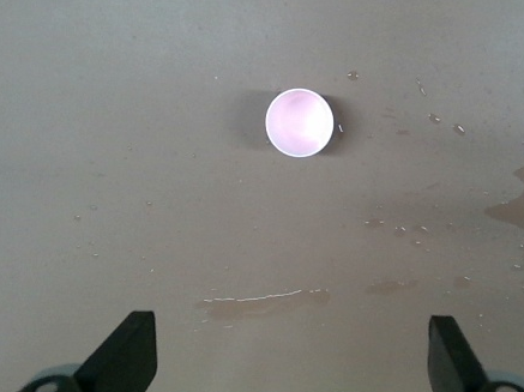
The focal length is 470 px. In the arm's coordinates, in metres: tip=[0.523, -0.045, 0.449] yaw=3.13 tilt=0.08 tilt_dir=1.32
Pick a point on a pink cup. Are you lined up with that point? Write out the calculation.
Pink cup: pixel (299, 118)
Where the gripper would land: (321, 155)
Error right in the picture: about -0.027 m
Error up in the picture: about 0.052 m
Picture right, in the arm's axes = (cos(yaw), sin(yaw)) = (cos(3.13), sin(3.13)) = (-1.000, 0.012)
Picture up, in the arm's axes = (-sin(yaw), cos(yaw)) = (-0.012, -1.000)
Move = error right * picture right + error up * picture up = -0.027 * (-1.000, 0.012) + 0.052 * (-0.012, -1.000) = (0.026, -0.052) m
Target = tip + move = (0.523, -0.045) + (0.026, -0.052) = (0.549, -0.097) m
Distance to move = sqrt(0.026^2 + (-0.052)^2) = 0.058 m
Lined up (within 0.02 m)? 0.058 >= 0.02, so no
